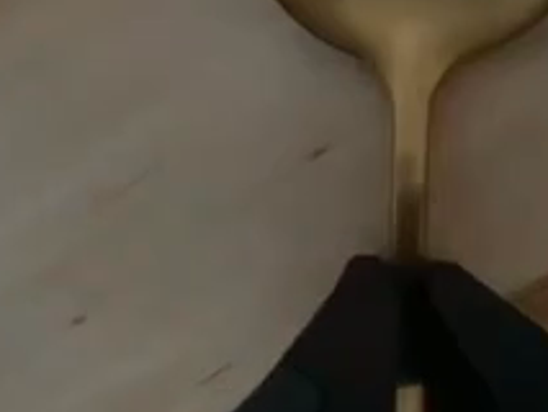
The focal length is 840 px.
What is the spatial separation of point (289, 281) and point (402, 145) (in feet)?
0.078

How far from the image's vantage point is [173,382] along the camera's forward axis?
0.370 ft

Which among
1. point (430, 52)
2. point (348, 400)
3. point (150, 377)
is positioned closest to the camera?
point (348, 400)

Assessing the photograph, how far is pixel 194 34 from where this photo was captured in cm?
10.1

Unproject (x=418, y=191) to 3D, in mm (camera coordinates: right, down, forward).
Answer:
(17, -2, 96)

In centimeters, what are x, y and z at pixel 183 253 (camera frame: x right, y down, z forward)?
(-1.1, 0.6, 10.8)

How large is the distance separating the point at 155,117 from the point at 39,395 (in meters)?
0.042

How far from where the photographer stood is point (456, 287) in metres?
0.093

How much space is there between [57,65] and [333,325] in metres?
0.049

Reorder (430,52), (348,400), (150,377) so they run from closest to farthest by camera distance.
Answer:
(348,400)
(430,52)
(150,377)

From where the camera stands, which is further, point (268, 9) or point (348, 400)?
point (268, 9)

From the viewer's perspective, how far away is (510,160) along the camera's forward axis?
9.9 centimetres

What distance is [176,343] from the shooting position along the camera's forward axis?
111mm

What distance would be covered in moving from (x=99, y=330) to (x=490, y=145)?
56 mm

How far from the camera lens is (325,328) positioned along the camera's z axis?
83 mm

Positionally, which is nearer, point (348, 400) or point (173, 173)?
point (348, 400)

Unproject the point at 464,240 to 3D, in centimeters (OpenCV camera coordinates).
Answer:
(2.4, 0.4, 10.2)

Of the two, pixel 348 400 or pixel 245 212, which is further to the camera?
pixel 245 212

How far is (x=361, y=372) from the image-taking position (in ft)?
0.239

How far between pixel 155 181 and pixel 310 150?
20 millimetres

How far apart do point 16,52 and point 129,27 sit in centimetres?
1.5

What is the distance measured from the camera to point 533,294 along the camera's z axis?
0.335 ft

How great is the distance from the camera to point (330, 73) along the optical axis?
10.0 centimetres
